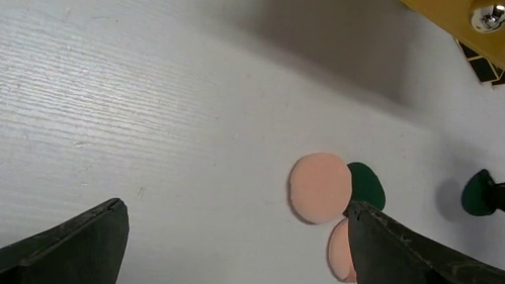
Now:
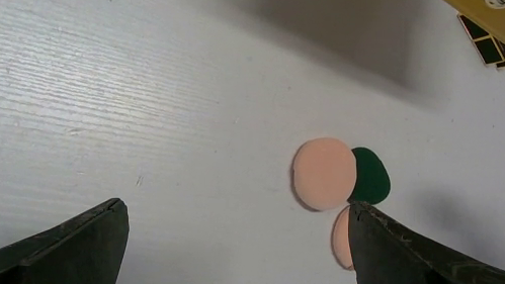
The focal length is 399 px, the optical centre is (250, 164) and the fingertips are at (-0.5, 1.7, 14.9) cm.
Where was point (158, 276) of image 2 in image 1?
out of view
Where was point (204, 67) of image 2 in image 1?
[205, 84]
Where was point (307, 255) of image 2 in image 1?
[302, 266]
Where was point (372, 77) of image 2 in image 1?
[369, 95]
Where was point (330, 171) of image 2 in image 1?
[326, 185]
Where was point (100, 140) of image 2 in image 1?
[104, 153]
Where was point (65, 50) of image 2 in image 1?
[73, 67]
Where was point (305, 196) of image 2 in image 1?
[301, 209]
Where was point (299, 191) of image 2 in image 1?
[295, 204]
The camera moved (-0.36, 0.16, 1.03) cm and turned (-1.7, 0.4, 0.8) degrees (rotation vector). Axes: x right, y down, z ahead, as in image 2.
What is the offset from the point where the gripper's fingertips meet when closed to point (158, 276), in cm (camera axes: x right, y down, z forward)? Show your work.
In image 1: out of view, so can't triangulate
Depth: about 26.2 cm
Right of the camera = (x - centre x) * depth / focal length = (158 - 250) * 26.2 / 399 = -6.0 cm
Down from the camera = (y - centre y) * depth / focal length = (276 - 164) * 26.2 / 399 = 7.4 cm
Offset = (right, down, depth) - fingertips = (-6.0, 7.4, 26.2) - (-0.5, 1.7, 14.9) = (-5.5, 5.7, 11.3) cm
Between the fingers? no
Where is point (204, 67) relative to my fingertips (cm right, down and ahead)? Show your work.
In image 1: (205, 84)
Lens distortion: small
Without the rotation = (205, 84) rotated by (1.7, -0.4, -0.8) degrees = (201, 72)
Shift in y = 72 - 67 = 5 px, too small to triangulate
Depth: about 28.0 cm
Right of the camera = (x - centre x) * depth / focal length = (204 - 250) * 28.0 / 399 = -3.2 cm
Down from the camera = (y - centre y) * depth / focal length = (67 - 164) * 28.0 / 399 = -6.8 cm
Offset = (right, down, depth) - fingertips = (-3.2, -6.8, 28.0) - (-0.5, 1.7, 14.9) = (-2.7, -8.5, 13.1) cm
Between the fingers? no
